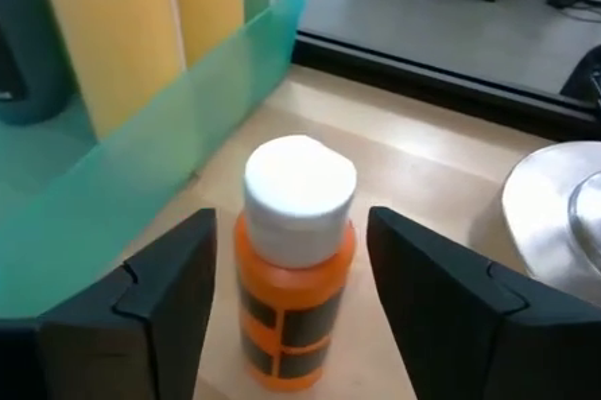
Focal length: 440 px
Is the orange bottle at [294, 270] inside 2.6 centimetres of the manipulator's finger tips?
Yes
